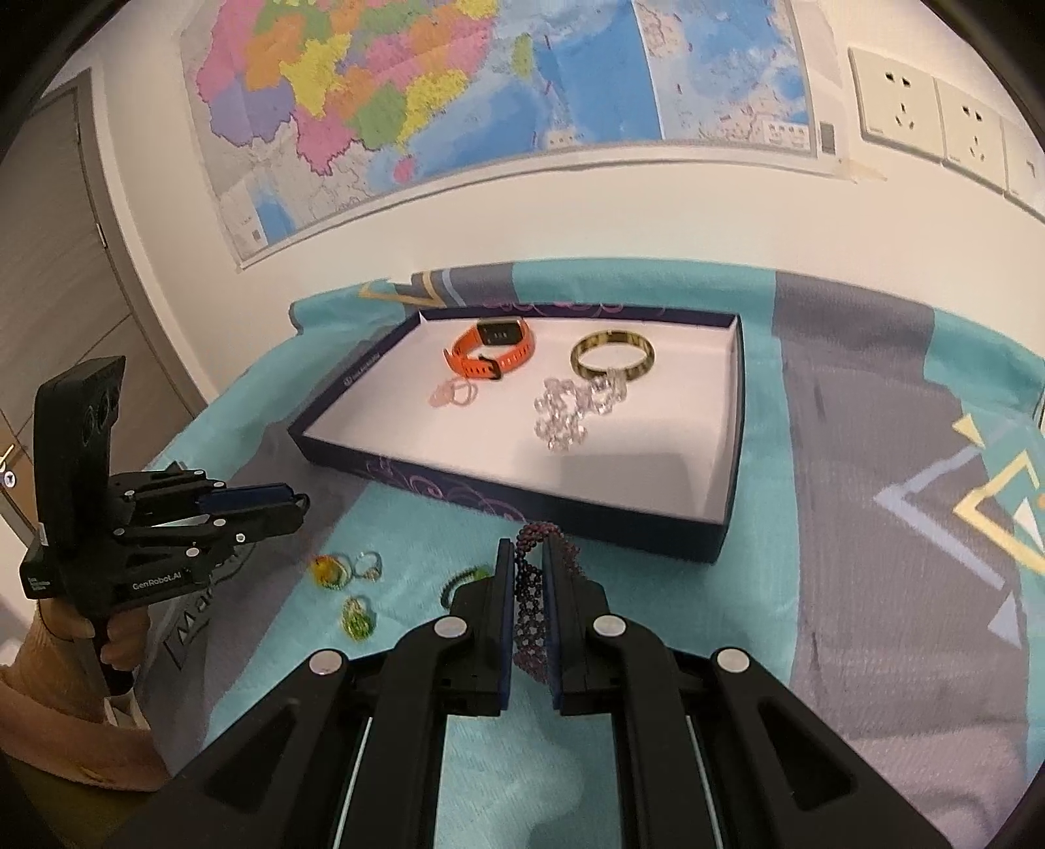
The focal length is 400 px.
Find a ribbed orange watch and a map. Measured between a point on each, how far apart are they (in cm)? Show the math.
Ribbed orange watch: pixel (502, 331), depth ≈ 32.7 cm
Map: pixel (321, 140), depth ≈ 34.9 cm
Difference in the image plane ≈ 38.9 cm
Depth difference = 34.9 − 32.7 = 2.2 cm
Straight-line distance = √(difference in the image plane² + depth difference²) = √(38.9² + 2.2²) = 39.0 cm
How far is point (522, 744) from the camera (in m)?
0.124
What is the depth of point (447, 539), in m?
0.206
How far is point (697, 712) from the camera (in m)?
0.065
